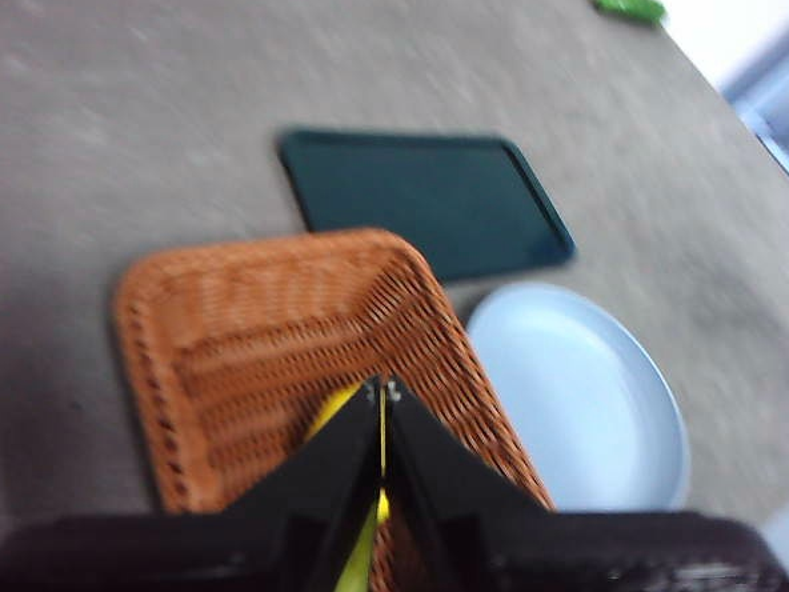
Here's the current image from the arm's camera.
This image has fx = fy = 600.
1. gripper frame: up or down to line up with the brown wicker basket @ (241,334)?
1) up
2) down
2)
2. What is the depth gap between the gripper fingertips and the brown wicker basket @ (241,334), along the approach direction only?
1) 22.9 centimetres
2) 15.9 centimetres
1)
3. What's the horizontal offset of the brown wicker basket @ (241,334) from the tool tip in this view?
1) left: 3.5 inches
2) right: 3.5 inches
1)
